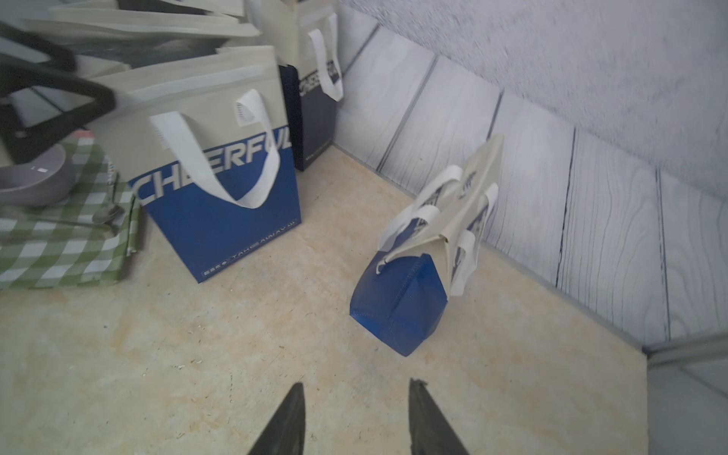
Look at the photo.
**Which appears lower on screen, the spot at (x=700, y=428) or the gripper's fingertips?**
the spot at (x=700, y=428)

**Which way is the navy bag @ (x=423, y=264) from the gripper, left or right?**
right

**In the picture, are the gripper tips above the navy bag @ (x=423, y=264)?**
no

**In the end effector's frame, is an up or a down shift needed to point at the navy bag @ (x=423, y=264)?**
down

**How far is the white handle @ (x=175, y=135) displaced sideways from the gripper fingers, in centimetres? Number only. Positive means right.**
-18.5

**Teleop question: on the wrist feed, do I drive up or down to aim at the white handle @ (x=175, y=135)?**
up

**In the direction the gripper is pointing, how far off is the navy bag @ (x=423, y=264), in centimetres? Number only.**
16.6

